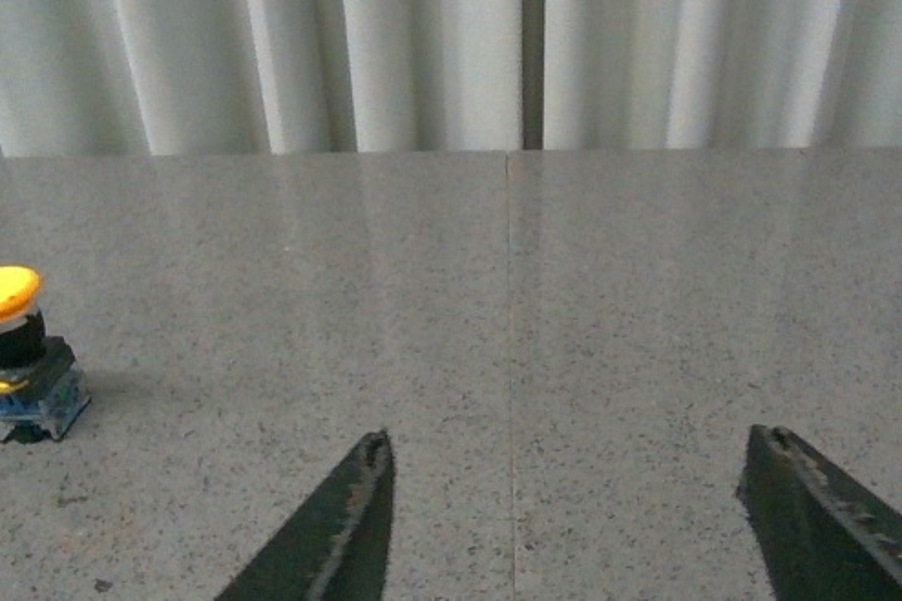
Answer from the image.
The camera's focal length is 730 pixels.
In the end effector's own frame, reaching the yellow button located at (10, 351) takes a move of 21.4 cm left, 11.0 cm down and 17.9 cm forward.
